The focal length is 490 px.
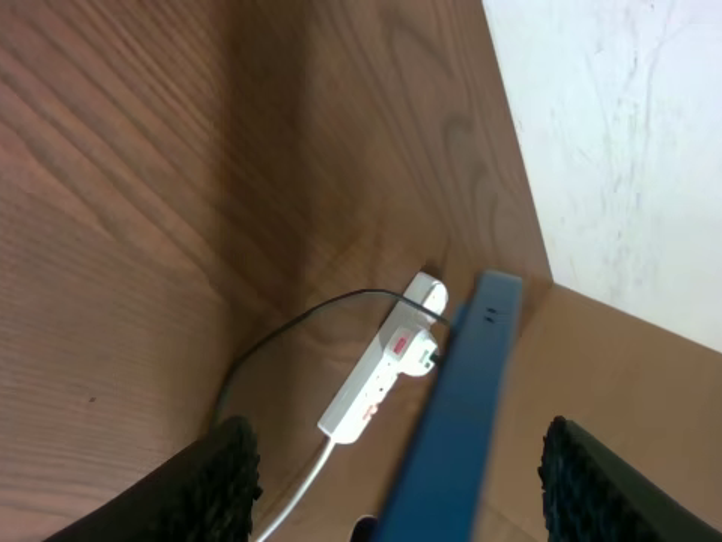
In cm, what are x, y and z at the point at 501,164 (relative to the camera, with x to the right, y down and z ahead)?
(17.7, -13.3, 60.1)

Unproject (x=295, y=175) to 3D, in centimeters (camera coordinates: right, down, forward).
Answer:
(-4.8, -7.2, 37.4)

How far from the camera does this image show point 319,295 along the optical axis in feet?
1.483

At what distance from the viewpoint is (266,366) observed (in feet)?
1.439

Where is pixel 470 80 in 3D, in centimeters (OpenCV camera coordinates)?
(11.0, -19.2, 48.3)

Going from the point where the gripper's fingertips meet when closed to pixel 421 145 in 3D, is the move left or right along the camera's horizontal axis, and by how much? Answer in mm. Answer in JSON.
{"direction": "right", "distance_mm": 52}

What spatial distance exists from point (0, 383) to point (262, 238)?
0.580 ft

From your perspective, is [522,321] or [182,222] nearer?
[182,222]

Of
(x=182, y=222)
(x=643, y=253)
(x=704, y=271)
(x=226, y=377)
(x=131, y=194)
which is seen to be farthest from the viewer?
(x=643, y=253)

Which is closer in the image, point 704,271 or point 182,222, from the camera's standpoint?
point 182,222

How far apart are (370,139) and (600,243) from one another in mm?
448

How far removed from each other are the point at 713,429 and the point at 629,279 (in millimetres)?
263

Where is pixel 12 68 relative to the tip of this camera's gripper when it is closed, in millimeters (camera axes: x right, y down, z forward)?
(-163, -125, 138)

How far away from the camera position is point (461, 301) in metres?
0.674

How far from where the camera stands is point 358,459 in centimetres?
64.5

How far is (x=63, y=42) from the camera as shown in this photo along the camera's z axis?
0.792ft

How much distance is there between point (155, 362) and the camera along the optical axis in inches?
13.92

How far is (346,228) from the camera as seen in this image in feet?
1.445

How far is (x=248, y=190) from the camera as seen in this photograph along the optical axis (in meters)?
0.350

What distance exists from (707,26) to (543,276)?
1.961 feet

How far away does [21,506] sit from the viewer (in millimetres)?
326

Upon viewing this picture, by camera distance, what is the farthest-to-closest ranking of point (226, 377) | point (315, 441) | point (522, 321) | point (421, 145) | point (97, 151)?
point (522, 321) → point (315, 441) → point (421, 145) → point (226, 377) → point (97, 151)

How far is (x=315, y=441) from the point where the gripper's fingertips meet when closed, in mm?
481

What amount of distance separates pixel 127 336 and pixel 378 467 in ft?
1.551

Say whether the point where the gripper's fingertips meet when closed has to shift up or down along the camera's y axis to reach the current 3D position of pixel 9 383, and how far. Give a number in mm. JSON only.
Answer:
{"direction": "down", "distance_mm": 29}

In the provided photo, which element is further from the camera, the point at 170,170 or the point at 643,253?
the point at 643,253

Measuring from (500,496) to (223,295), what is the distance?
2.146ft
